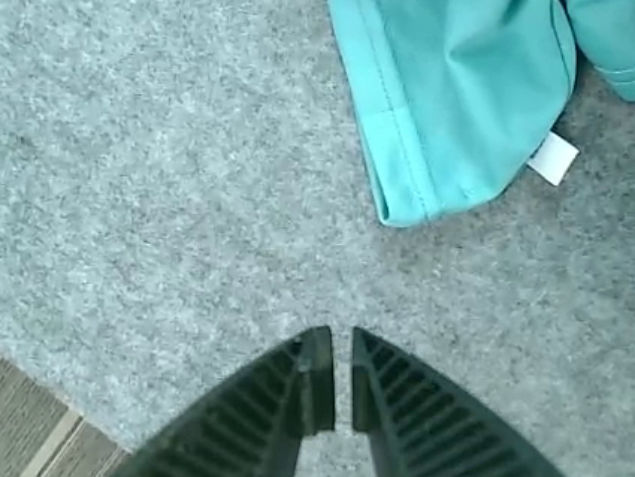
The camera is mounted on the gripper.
> What's the range from the camera to the spot at [220, 139]?
a) 18.6 in b) 9.9 in
b
> how far is it the spot at [547, 142] to the spot at [568, 192]
Answer in inches.
0.9 in
> Depth reading at the spot at [568, 192]?
a) 12.9 in b) 18.5 in c) 9.0 in
c
> Estimate the real-world distance between the spot at [64, 135] and the spot at [617, 462].
a) 4.8 in b) 9.4 in c) 18.4 in d) 36.2 in
b
